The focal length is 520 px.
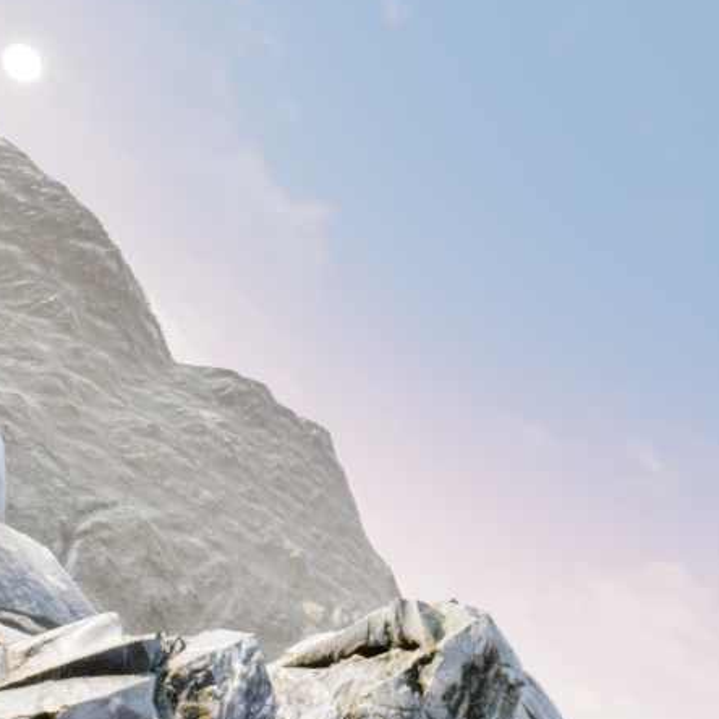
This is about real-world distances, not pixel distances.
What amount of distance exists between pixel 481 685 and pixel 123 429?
6004cm

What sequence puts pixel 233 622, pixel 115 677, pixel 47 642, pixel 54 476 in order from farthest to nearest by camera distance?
pixel 233 622
pixel 54 476
pixel 47 642
pixel 115 677

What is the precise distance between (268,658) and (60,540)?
18.8 m

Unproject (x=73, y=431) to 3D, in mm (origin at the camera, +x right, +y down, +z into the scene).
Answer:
(-28471, 7148, 49327)

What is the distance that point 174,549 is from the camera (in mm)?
43013

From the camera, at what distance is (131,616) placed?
3070cm

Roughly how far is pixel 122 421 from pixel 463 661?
6183cm

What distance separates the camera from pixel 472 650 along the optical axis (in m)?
7.43

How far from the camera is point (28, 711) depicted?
560 cm

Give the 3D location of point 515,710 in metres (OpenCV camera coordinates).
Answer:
(1.92, 4.40, 6.87)

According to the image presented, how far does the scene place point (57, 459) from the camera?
134ft

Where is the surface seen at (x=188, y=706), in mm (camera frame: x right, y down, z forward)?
(-2261, 4534, 6758)

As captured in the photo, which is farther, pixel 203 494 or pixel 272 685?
pixel 203 494

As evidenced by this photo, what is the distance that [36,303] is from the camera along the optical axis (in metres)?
70.8

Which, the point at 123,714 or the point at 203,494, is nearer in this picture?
the point at 123,714

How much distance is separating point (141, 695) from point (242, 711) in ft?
4.36

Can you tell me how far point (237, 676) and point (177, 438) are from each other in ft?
220

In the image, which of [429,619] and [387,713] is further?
[429,619]

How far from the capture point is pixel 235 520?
61.6 m

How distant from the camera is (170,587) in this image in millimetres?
36959

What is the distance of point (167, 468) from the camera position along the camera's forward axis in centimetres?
5750

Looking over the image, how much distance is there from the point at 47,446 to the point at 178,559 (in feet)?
47.0

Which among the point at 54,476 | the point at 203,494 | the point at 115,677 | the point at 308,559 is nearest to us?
the point at 115,677
